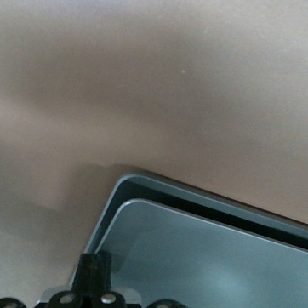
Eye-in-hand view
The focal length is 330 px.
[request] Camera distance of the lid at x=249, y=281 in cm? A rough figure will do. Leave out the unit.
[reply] 19
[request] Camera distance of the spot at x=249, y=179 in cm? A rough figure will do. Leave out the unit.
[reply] 18
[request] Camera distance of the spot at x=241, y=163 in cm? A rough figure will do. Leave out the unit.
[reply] 17
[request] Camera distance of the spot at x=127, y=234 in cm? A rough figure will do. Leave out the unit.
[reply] 17
